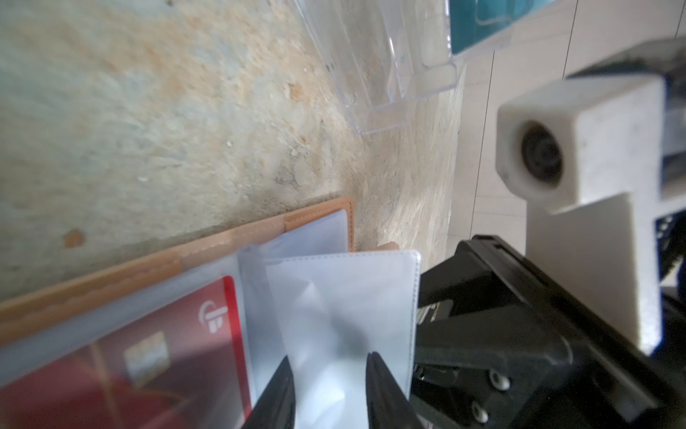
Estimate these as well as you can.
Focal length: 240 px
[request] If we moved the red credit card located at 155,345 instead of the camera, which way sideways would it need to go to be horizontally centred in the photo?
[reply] Right.
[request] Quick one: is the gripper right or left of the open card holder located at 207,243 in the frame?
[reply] Right.
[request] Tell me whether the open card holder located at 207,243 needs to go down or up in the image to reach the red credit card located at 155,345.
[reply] Down.
